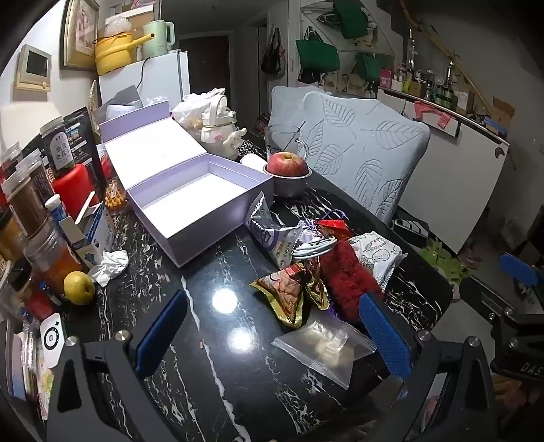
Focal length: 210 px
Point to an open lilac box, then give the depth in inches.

[201, 201], 16.4in

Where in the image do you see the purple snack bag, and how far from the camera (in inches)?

[272, 235], 11.1in

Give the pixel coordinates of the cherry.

There isn't a cherry in this view.

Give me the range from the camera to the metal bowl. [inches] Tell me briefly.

Somewhere near 15.3in.

